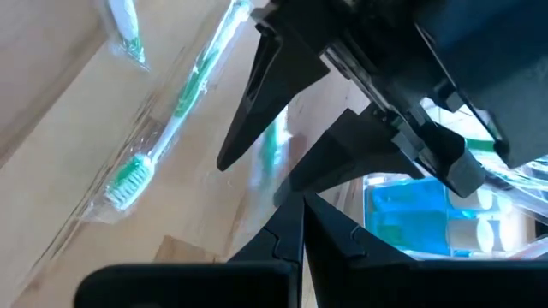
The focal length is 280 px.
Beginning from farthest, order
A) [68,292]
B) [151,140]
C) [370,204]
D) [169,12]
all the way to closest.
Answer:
[370,204] > [169,12] > [151,140] > [68,292]

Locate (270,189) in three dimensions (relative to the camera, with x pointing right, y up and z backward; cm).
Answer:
(-0.7, -2.8, -21.2)

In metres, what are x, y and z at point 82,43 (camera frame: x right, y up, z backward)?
(-0.119, 0.066, -0.165)

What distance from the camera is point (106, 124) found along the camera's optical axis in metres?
0.164

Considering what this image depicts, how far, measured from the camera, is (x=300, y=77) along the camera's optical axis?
109 millimetres

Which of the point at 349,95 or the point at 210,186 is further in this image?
the point at 349,95

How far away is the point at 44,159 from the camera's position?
0.145 meters

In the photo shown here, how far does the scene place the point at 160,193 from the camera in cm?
17.2

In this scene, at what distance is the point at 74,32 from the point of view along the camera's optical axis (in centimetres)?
16.4

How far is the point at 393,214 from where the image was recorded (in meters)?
0.235

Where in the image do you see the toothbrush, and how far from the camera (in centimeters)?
[271, 147], 22.1 centimeters

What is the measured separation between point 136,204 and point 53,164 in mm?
47

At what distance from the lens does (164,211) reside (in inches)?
6.73

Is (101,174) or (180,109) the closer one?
(101,174)

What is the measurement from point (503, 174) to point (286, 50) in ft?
0.522

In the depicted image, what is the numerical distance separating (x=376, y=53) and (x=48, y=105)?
0.172m

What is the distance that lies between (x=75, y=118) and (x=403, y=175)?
9.44 inches

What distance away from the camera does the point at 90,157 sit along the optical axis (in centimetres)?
15.6
